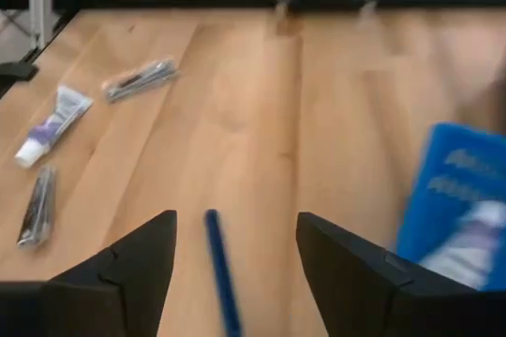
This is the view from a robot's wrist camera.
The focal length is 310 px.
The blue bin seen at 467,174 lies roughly seven inches from the fingertips.
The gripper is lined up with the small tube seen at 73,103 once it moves six inches left and zero inches up.
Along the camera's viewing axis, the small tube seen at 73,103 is twelve inches out.
